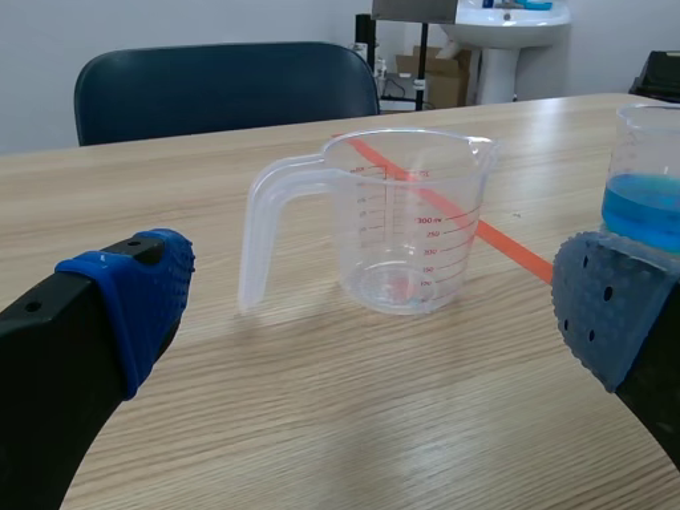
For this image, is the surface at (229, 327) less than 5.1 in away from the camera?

no

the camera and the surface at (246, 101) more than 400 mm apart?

yes

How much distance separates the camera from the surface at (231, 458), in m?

0.207

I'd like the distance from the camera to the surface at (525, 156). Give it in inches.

22.2

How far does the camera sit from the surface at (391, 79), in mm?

2337

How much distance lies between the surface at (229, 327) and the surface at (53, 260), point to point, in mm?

150

